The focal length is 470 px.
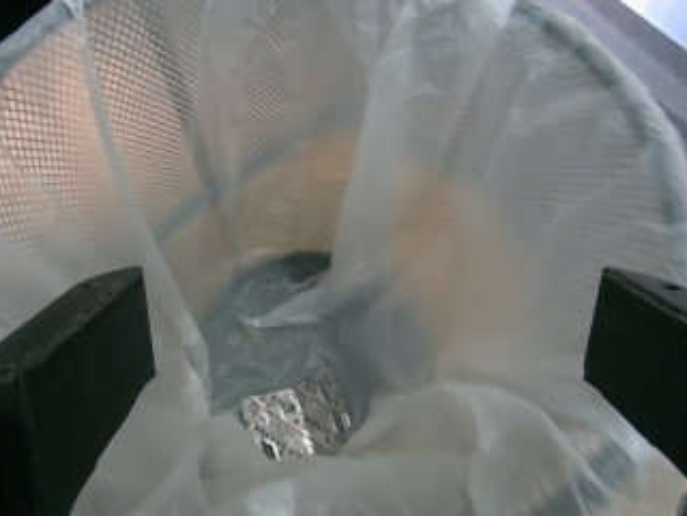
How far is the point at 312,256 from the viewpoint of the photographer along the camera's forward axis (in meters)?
0.395

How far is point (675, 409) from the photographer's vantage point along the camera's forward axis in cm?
7.6

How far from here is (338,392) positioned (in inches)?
14.42

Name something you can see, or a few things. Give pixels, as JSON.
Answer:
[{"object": "clear plastic bag", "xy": [430, 216]}]

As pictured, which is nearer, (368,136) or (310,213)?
(368,136)

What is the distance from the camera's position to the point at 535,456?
111 millimetres

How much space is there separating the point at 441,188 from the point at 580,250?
0.101m

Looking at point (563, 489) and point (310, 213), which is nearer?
point (563, 489)

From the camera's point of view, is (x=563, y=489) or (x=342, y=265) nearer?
(x=563, y=489)

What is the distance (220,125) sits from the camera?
9.94 inches

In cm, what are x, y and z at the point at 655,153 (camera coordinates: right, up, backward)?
(9.9, 3.3, -15.1)

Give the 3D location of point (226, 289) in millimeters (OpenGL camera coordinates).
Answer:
(-96, -25, -376)

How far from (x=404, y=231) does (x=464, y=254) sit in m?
0.050

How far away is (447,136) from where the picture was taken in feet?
0.775

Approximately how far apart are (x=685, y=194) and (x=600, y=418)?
0.246 feet

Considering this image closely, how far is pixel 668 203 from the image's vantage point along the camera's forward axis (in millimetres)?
144

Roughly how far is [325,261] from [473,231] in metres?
0.169

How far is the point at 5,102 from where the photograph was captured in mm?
155
